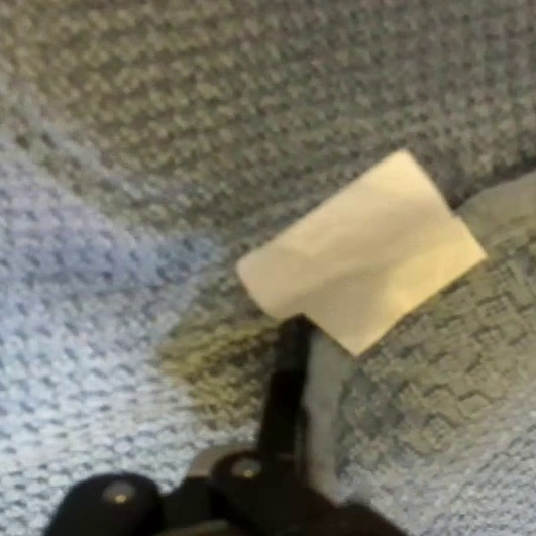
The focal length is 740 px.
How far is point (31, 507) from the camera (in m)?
0.159
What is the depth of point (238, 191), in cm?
14.3
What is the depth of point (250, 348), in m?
0.156
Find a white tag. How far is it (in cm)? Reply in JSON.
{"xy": [360, 254], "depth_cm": 14.5}
